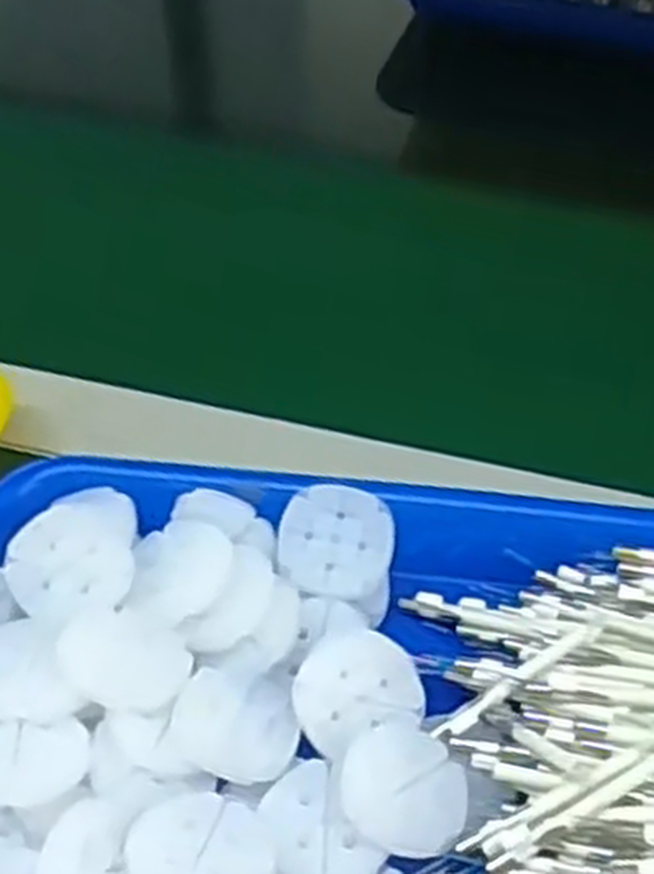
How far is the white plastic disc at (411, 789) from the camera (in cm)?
30.3
